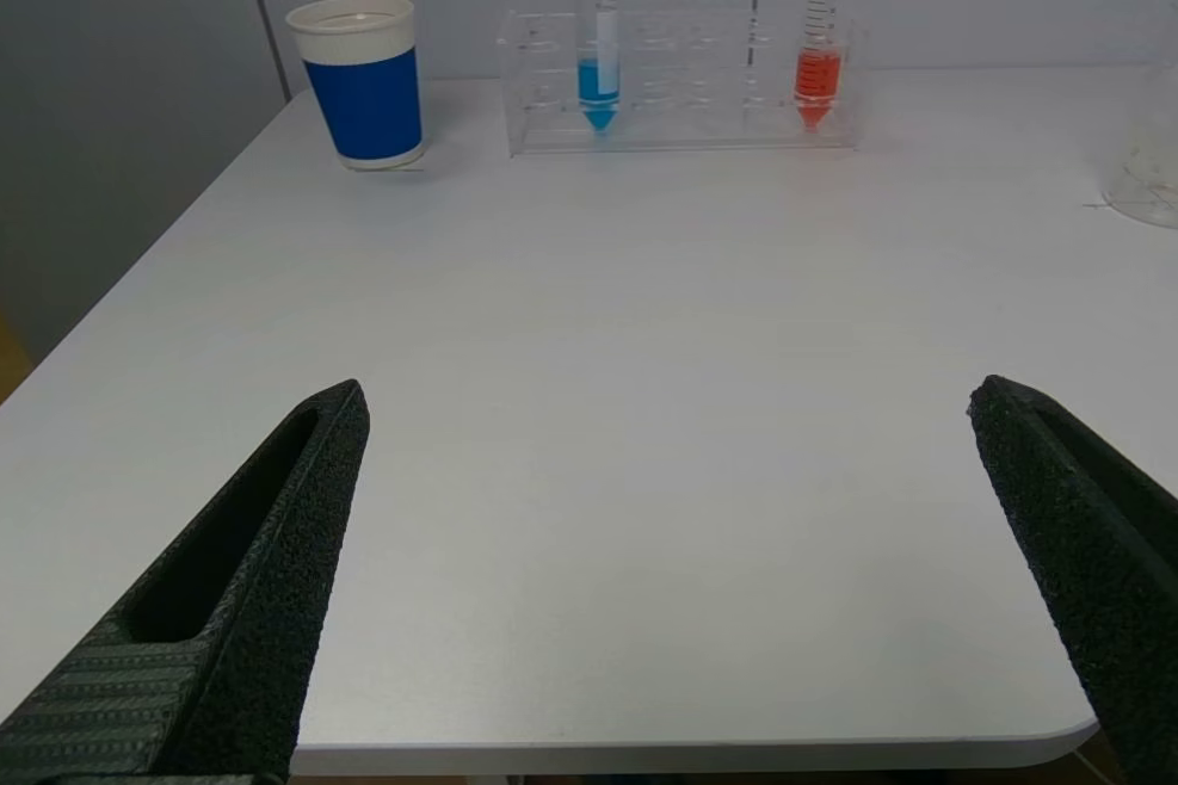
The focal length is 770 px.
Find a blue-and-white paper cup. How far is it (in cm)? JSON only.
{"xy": [356, 39], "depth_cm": 45.2}
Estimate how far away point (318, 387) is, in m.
0.344
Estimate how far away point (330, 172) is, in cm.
51.5
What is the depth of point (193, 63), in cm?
70.6
